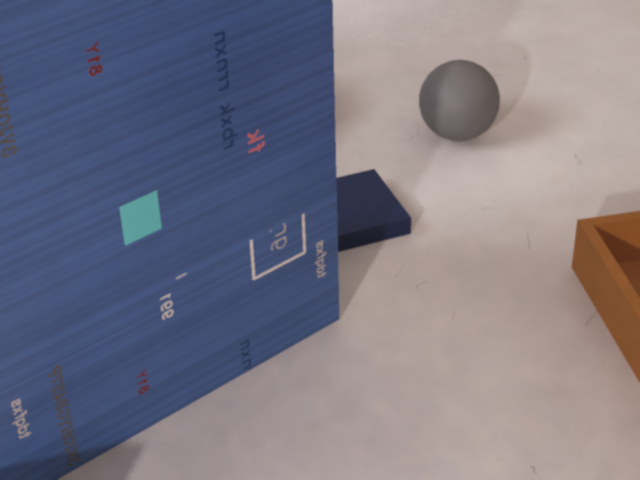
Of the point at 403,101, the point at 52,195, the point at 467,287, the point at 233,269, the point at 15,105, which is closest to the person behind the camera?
the point at 15,105

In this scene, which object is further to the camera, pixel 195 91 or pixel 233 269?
pixel 233 269

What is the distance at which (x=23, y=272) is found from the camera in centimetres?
42.7

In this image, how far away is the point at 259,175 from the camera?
481 millimetres

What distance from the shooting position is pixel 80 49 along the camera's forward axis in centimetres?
40.1

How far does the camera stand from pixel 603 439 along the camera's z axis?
1.627 feet

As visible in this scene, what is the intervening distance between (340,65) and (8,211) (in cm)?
36.3

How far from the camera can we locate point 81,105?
41.1cm

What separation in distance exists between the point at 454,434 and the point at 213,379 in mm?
101

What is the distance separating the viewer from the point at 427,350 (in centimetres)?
54.0

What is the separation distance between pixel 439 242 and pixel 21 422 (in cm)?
22.9

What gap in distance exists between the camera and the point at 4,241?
1.365 feet

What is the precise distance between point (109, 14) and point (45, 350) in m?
0.126

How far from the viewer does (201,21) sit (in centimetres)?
42.8

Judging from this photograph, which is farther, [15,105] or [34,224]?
[34,224]

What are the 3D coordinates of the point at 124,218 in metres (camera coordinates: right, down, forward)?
(-0.069, -0.008, 0.446)

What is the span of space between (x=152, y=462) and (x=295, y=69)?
16.3 centimetres

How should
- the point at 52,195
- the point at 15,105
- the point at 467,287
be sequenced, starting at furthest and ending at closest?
the point at 467,287
the point at 52,195
the point at 15,105

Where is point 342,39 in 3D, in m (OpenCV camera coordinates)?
(0.014, -0.123, 0.769)

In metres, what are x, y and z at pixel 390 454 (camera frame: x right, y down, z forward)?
(0.028, 0.084, 0.492)

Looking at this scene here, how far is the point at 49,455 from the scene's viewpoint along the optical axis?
476mm
